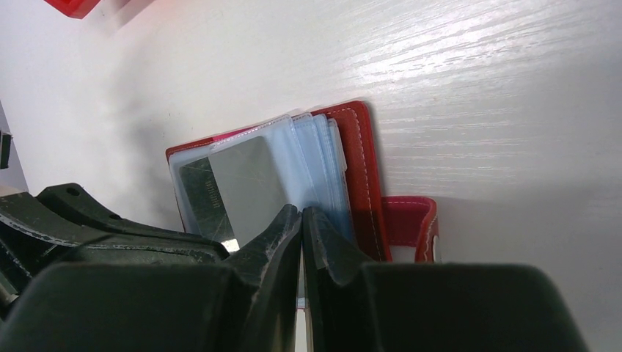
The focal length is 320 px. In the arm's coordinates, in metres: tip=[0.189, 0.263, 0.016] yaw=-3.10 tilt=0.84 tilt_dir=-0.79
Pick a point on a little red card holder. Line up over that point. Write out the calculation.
Little red card holder: at (396, 220)
Where the gripper would land: (314, 207)
Gap right in the image ≈ 0.043 m
Gap up in the image ≈ 0.006 m (as if seen from straight overhead; perspective puts the point's pixel below the landing spot)
Image right, in the arm's axes = (cos(yaw), sin(yaw)) = (cos(-3.10), sin(-3.10)) = (-0.999, -0.042)
Image up, in the arm's axes = (-sin(yaw), cos(yaw)) = (0.042, -0.999)
Move = gap right * image right + gap up * image up = 0.043 * (-0.999, -0.042) + 0.006 * (0.042, -0.999) = (-0.043, -0.008) m
New position = tip + move = (0.189, 0.263) + (-0.043, -0.008) = (0.146, 0.255) m
Distance to move = sqrt((-0.043)^2 + (-0.008)^2) = 0.044 m
Lined up before the move (within 0.02 m)? 0.044 >= 0.02, so no
